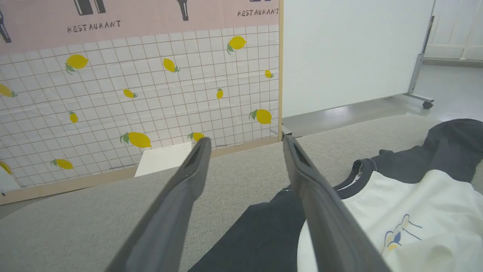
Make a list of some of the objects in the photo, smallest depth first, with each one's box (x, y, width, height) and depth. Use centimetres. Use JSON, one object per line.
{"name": "black and white shirt", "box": [190, 119, 293, 153], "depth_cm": 24.9}
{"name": "lemon print partition panel", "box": [0, 0, 279, 187], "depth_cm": 70.9}
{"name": "white board", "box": [135, 142, 57, 35], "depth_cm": 80.5}
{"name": "white board", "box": [282, 0, 152, 117], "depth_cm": 108.1}

